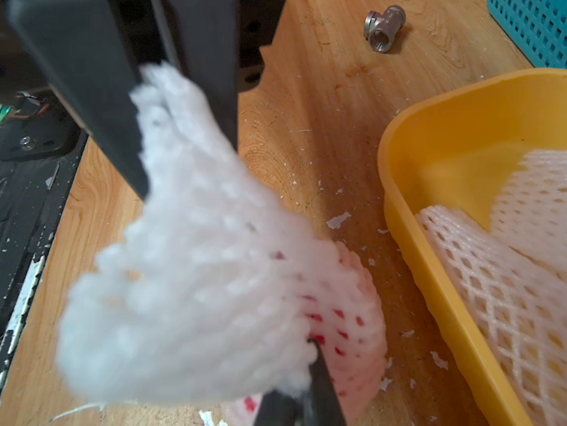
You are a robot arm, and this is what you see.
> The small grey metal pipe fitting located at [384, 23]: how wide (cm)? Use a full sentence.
The span of the small grey metal pipe fitting located at [384, 23] from edge to edge is 3.7 cm.
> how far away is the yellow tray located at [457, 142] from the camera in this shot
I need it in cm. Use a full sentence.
In camera coordinates, the yellow tray located at [457, 142] has a depth of 23.6 cm.
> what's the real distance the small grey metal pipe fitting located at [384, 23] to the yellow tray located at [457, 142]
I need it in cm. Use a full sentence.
The distance separating the small grey metal pipe fitting located at [384, 23] and the yellow tray located at [457, 142] is roughly 16.1 cm.
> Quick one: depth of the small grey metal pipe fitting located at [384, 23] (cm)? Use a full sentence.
The small grey metal pipe fitting located at [384, 23] has a depth from the camera of 32.8 cm.
